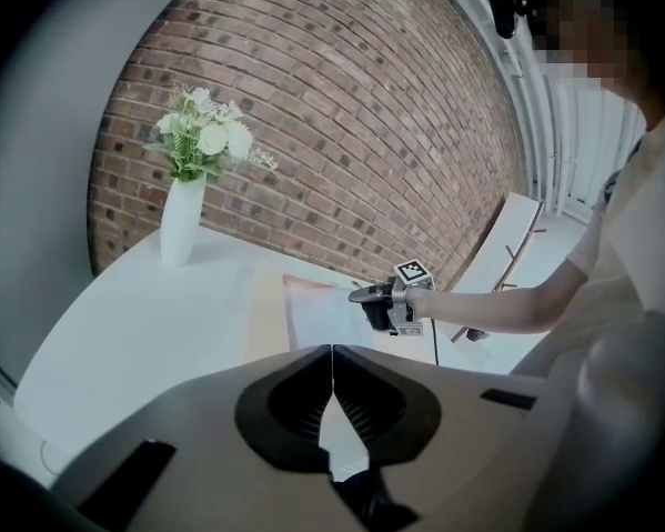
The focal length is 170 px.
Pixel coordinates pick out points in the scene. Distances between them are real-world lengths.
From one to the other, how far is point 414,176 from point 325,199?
0.434 metres

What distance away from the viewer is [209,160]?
20.4 centimetres

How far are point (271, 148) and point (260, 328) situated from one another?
51.1 centimetres

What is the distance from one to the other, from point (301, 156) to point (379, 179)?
31.9 centimetres

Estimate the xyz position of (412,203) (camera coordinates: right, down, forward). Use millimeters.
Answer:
(385, -299, 735)

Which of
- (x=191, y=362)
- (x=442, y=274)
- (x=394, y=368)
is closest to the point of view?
(x=394, y=368)

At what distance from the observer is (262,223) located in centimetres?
55.2

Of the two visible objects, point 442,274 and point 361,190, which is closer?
point 361,190

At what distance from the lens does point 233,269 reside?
398 mm

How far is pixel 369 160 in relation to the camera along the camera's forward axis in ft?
1.850

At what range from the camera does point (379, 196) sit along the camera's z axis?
2.153 feet

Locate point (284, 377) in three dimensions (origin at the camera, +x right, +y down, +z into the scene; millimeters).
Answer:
(-21, 49, 65)

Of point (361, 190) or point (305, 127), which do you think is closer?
point (305, 127)

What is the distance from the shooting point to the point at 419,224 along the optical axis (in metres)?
0.820

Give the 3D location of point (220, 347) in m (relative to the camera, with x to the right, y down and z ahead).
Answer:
(-0.177, 0.130, 0.223)

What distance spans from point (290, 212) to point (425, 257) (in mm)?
856

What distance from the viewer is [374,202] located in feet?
2.185

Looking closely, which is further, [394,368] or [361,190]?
[361,190]

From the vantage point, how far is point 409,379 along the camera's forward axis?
61 mm

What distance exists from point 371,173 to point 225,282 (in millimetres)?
612

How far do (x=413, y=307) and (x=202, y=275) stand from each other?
45.5 cm

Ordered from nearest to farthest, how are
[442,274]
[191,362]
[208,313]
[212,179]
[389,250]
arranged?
[191,362] < [208,313] < [212,179] < [389,250] < [442,274]

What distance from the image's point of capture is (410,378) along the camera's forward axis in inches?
2.43
